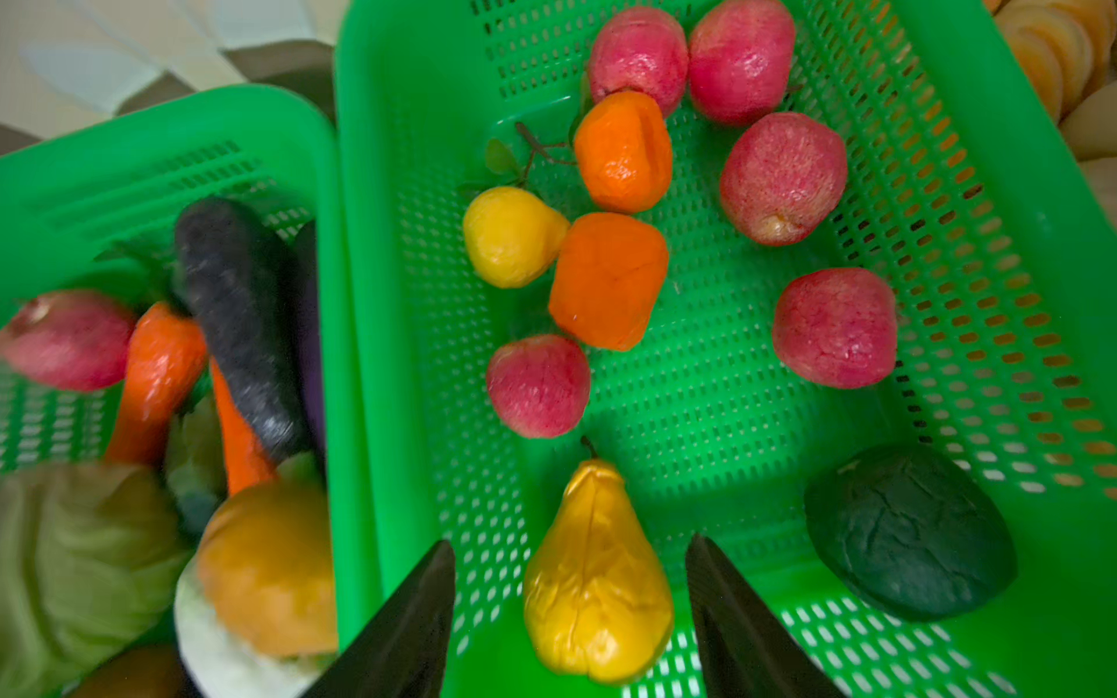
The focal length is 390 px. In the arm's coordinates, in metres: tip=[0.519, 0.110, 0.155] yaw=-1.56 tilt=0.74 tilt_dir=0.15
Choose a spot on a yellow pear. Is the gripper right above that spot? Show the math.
Yellow pear: at (594, 574)
Where the gripper would land: (593, 509)
Gap right in the image ≈ 0.002 m
Gap up in the image ≈ -0.021 m
Image right, in the arm's axes = (cos(yaw), sin(yaw)) = (cos(-1.56), sin(-1.56)) = (0.011, -1.000)
Image up, in the arm's axes = (-sin(yaw), cos(yaw)) = (1.000, 0.011)
Move = gap right × image right + gap up × image up = 0.002 × (0.011, -1.000) + (-0.021) × (1.000, 0.011) = (-0.021, -0.002) m
Goal = tip + move = (0.519, 0.110) + (-0.021, -0.002) = (0.498, 0.108) m
Distance to move = √((-0.021)² + (-0.002)²) = 0.021 m
Lined up (within 0.02 m)? 0.021 ≥ 0.02, so no
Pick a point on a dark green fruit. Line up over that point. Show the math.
Dark green fruit: at (911, 530)
Where the gripper would land: (593, 509)
Gap right in the image ≈ 0.122 m
Gap up in the image ≈ -0.004 m
Image right, in the arm's axes = (cos(yaw), sin(yaw)) = (cos(-1.56), sin(-1.56)) = (0.011, -1.000)
Image up, in the arm's axes = (-sin(yaw), cos(yaw)) = (1.000, 0.011)
Move = gap right × image right + gap up × image up = 0.122 × (0.011, -1.000) + (-0.004) × (1.000, 0.011) = (-0.003, -0.122) m
Goal = tip + move = (0.519, 0.110) + (-0.003, -0.122) = (0.516, -0.012) m
Distance to move = √((-0.003)² + (-0.122)²) = 0.122 m
Already lined up (within 0.02 m)? 0.122 ≥ 0.02, so no
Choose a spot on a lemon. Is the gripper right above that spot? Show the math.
Lemon: at (510, 237)
Where the gripper would land: (593, 509)
Gap right in the image ≈ -0.040 m
Gap up in the image ≈ 0.125 m
Image right, in the arm's axes = (cos(yaw), sin(yaw)) = (cos(-1.56), sin(-1.56)) = (0.011, -1.000)
Image up, in the arm's axes = (-sin(yaw), cos(yaw)) = (1.000, 0.011)
Move = gap right × image right + gap up × image up = -0.040 × (0.011, -1.000) + 0.125 × (1.000, 0.011) = (0.125, 0.041) m
Goal = tip + move = (0.519, 0.110) + (0.125, 0.041) = (0.644, 0.151) m
Distance to move = √(0.125² + 0.041²) = 0.132 m
Lined up (within 0.02 m)? 0.132 ≥ 0.02, so no
